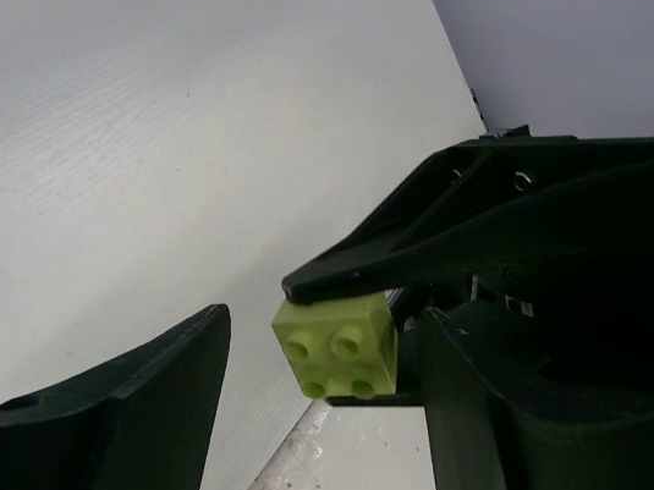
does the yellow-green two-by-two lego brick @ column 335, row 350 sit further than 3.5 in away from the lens Yep
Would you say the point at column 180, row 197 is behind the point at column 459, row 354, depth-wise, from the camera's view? Yep
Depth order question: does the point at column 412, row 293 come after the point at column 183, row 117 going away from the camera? Yep
